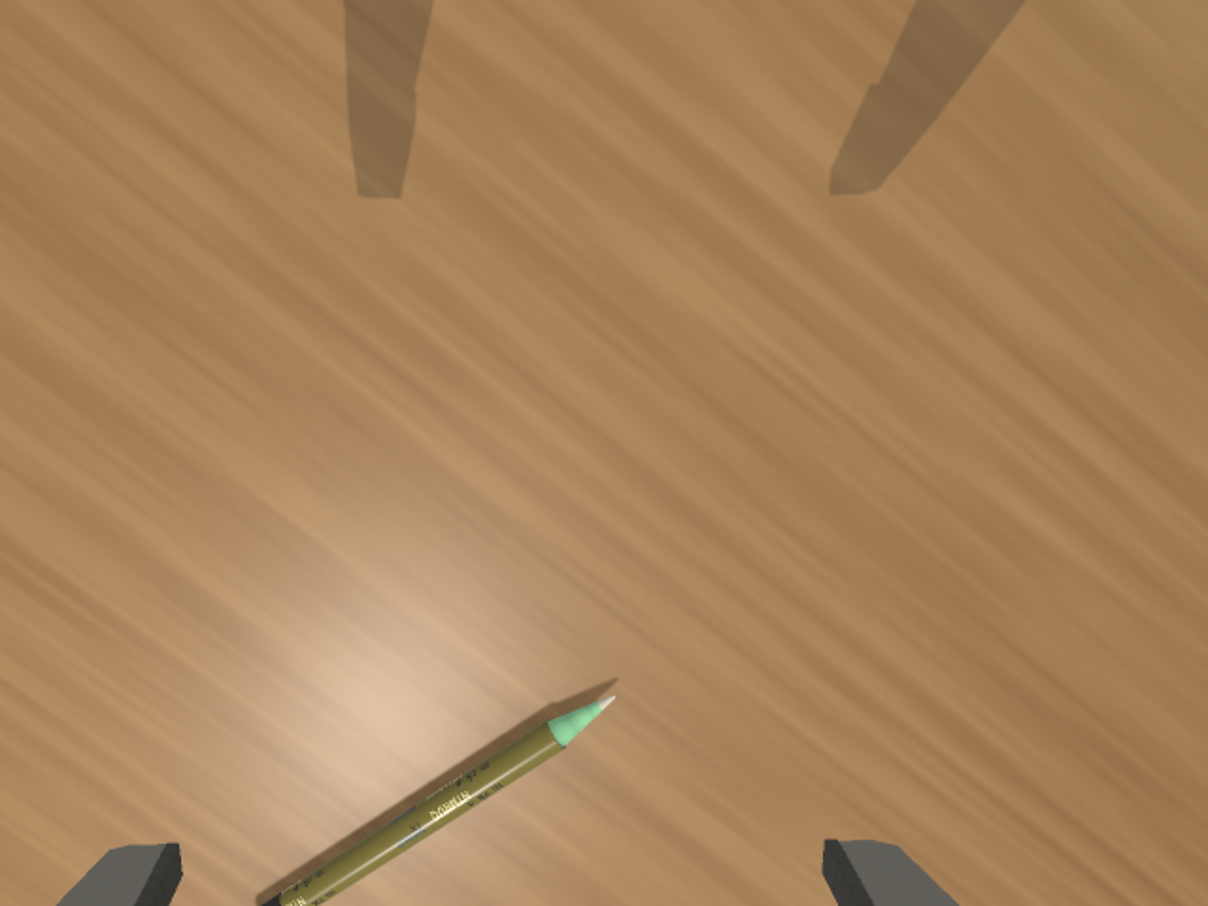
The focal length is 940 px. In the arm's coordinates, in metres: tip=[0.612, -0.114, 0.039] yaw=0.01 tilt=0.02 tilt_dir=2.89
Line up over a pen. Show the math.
Pen: at (438, 808)
Where the gripper would land: (503, 544)
Gap right in the image ≈ -0.018 m
Gap up in the image ≈ -0.067 m
Image right, in the arm's axes = (cos(yaw), sin(yaw)) = (cos(0.01), sin(0.01)) = (1.000, 0.010)
Image up, in the arm's axes = (-sin(yaw), cos(yaw)) = (-0.010, 1.000)
Move = gap right · image right + gap up · image up = -0.018 · (1.000, 0.010) + (-0.067) · (-0.010, 1.000) = (-0.017, -0.067) m
Goal = tip + move = (0.612, -0.114) + (-0.017, -0.067) = (0.595, -0.181) m
Distance to move = √((-0.017)² + (-0.067)²) = 0.069 m
Lined up already (within 0.02 m)? 0.069 ≥ 0.02, so no
